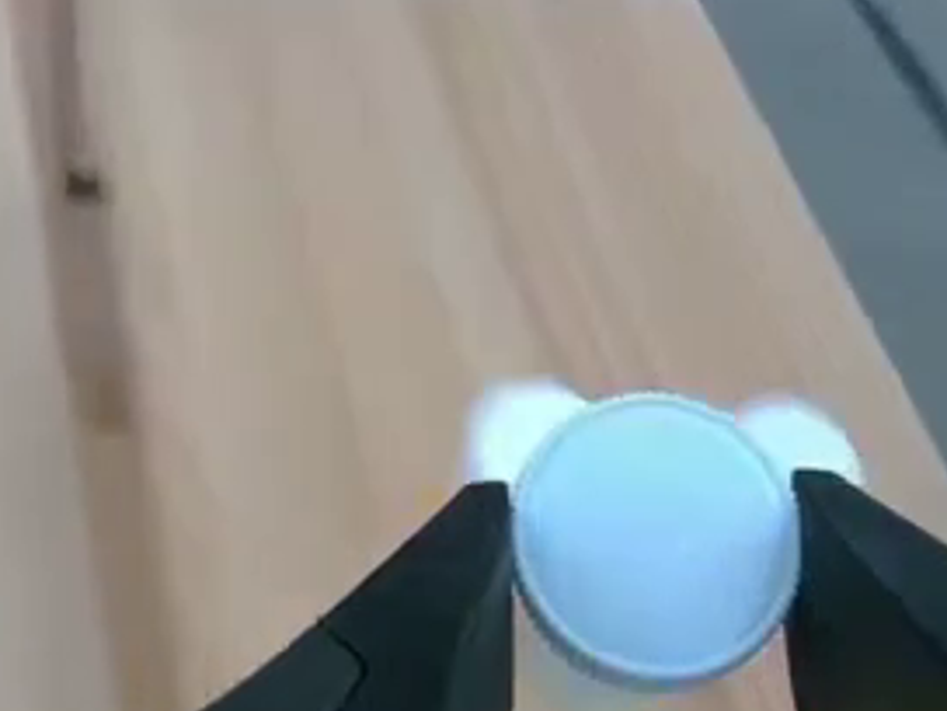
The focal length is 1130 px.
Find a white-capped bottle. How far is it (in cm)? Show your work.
Location: (652, 541)
Edge pixels: (648, 395), (663, 683)
Span in the image = sqrt((663 - 648)^2 + (683 - 395)^2) = 288 px
Real span: about 2.6 cm
Distance = focal length * real span / span in the image = 1130 * 2.6 / 288 = 10.2 cm
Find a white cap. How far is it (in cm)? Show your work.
Location: (600, 618)
Edge pixels: (656, 395), (656, 684)
Span in the image = 684 - 395 = 289 px
Real span: about 2.6 cm
Distance = focal length * real span / span in the image = 1130 * 2.6 / 289 = 10.2 cm
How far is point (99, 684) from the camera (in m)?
0.344
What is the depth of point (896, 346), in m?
1.720
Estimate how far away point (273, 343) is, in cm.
25.9
